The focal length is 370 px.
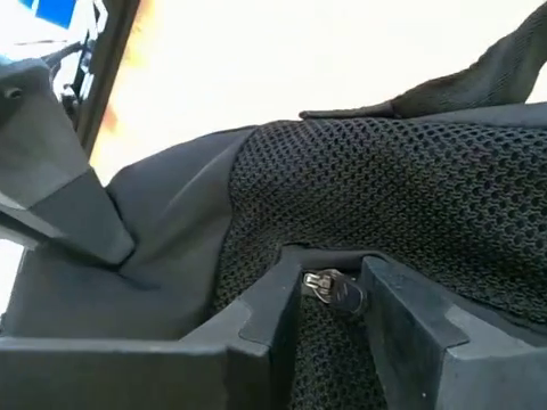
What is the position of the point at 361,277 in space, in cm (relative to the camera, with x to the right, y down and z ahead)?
(2.5, 2.1, 10.5)

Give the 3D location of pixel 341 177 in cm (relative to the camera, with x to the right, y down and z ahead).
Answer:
(2.3, -0.9, 12.2)

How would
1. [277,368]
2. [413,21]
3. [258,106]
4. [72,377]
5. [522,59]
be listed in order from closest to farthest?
[72,377] → [277,368] → [522,59] → [413,21] → [258,106]

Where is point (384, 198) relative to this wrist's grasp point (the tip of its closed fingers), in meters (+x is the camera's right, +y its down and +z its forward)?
(0.018, -0.022, 0.007)

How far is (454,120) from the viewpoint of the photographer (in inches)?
4.36

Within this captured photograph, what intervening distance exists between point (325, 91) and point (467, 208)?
0.138m

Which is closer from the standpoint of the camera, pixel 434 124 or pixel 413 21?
pixel 434 124

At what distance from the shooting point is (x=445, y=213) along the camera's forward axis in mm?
105

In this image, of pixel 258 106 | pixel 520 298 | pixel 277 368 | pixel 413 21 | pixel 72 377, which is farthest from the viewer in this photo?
pixel 258 106

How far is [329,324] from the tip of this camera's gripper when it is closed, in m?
0.018

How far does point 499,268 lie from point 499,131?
0.039m

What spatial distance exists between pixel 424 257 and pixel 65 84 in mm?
476

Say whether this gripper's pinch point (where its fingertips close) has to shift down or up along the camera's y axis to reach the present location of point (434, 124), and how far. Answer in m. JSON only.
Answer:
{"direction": "up", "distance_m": 0.045}

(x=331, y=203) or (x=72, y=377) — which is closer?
(x=72, y=377)

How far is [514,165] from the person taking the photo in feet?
0.317

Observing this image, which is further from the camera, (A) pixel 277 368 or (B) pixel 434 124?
(B) pixel 434 124

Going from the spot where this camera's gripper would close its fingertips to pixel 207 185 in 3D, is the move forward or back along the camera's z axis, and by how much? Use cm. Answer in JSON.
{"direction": "forward", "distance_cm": 4.0}

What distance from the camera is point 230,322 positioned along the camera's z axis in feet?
0.214

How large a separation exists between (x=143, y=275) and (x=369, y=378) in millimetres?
99

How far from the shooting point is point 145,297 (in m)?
0.151

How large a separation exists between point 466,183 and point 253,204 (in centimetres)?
7.3

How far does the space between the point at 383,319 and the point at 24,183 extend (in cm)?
13.7

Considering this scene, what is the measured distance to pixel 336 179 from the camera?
123 mm

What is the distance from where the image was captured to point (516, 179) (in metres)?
0.096

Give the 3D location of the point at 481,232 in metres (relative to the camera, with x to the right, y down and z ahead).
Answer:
(0.058, 0.008, 0.099)

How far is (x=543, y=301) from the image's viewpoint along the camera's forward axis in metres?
0.091

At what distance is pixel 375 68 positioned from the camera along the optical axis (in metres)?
0.194
